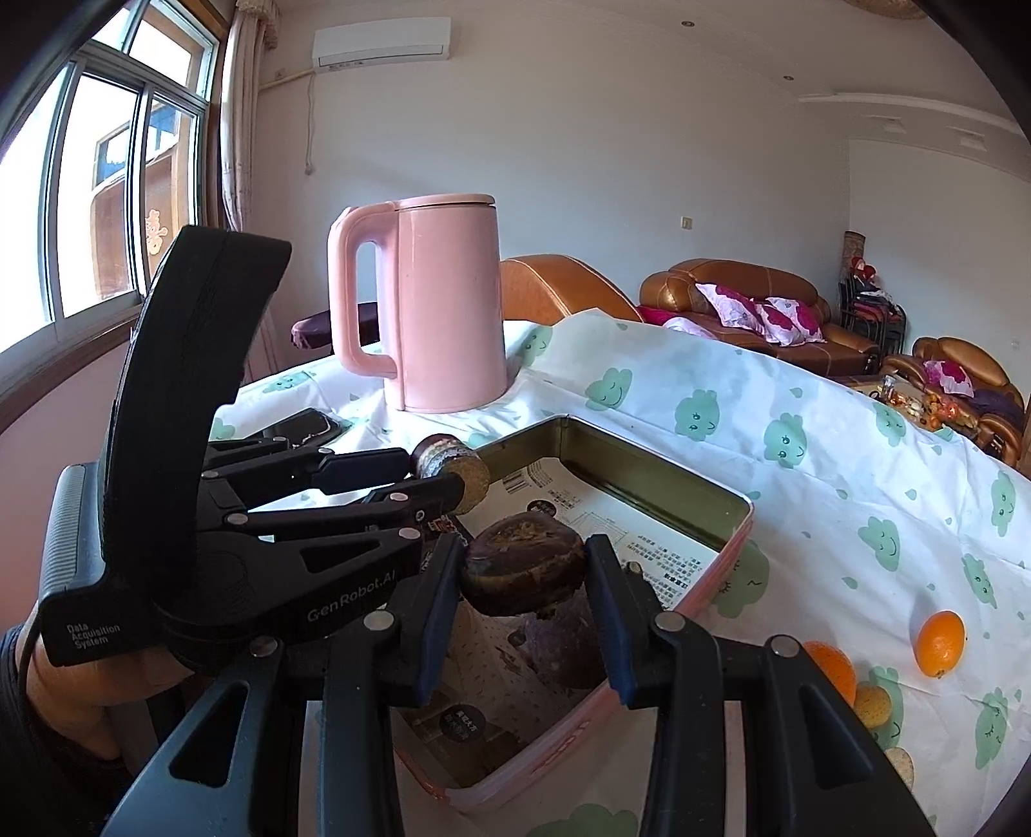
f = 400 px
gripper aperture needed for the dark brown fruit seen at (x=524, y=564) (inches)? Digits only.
1.4

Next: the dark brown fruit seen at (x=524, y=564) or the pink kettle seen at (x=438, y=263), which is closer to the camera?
dark brown fruit

